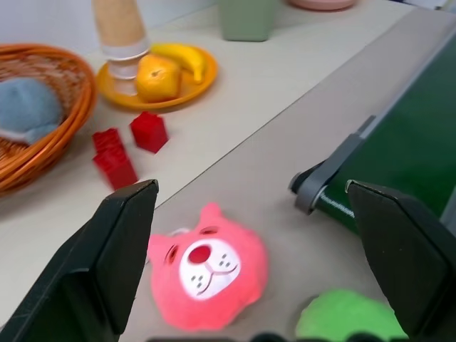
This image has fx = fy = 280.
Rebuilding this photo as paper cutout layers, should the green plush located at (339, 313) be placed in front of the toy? Yes.
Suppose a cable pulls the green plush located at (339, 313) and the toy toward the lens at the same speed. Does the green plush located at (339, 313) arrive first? Yes.
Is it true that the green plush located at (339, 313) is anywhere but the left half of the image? Yes.
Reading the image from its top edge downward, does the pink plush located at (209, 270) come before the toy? No.
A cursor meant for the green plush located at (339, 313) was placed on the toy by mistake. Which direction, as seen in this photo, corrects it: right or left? Right.
